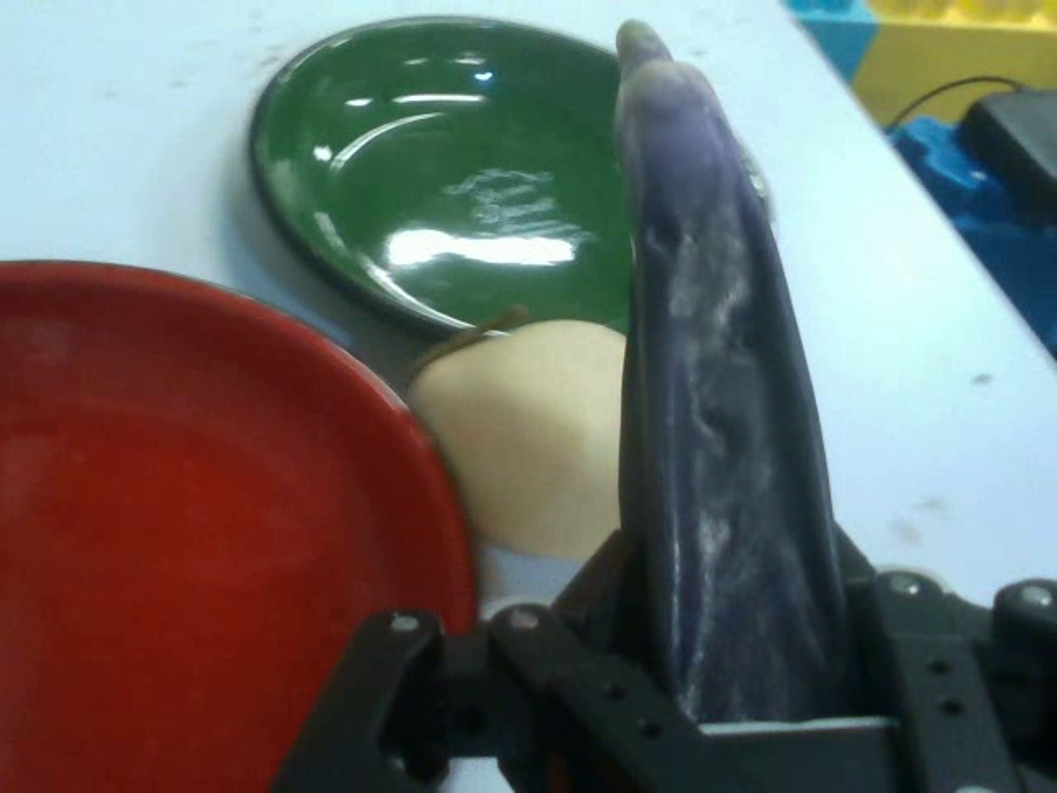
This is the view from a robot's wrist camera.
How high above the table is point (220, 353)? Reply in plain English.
Its height is 2.2 cm.
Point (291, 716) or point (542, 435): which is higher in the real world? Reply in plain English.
Point (542, 435) is higher.
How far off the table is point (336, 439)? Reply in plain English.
Its height is 1.8 cm.
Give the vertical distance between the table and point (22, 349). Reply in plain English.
It's 1.7 cm up.
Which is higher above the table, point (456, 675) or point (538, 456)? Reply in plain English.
Point (456, 675) is higher.
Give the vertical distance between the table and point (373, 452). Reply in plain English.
It's 2.5 cm up.
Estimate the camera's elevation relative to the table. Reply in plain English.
It's 27.8 cm up.
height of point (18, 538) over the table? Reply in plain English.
It's 0.0 cm up.
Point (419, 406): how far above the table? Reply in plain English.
It's 3.2 cm up.
